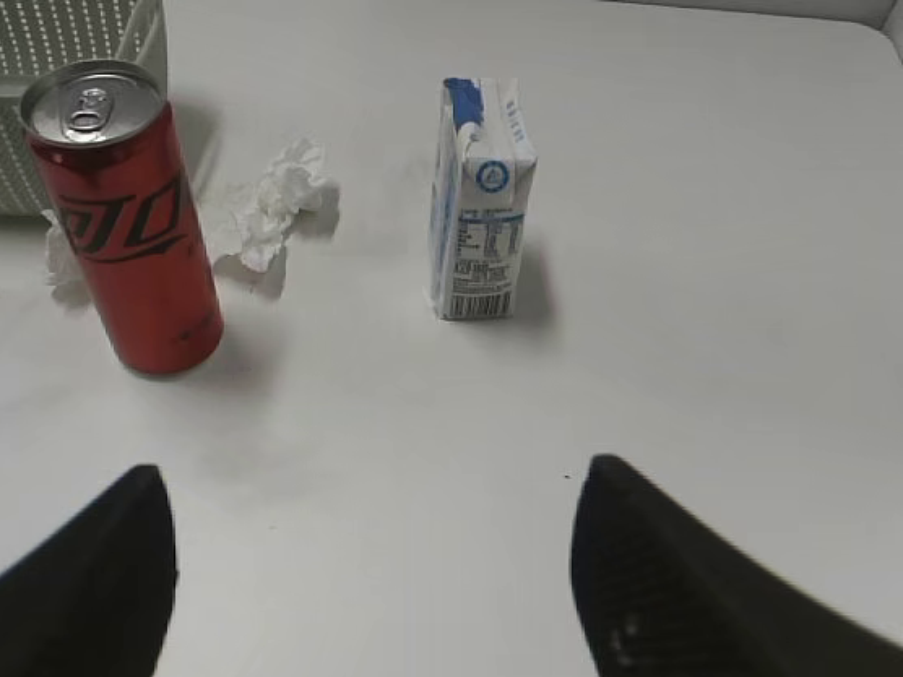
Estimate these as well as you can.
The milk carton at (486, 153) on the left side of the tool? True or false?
false
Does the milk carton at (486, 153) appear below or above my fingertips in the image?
above
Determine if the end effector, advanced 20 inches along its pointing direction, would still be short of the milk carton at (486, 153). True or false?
false
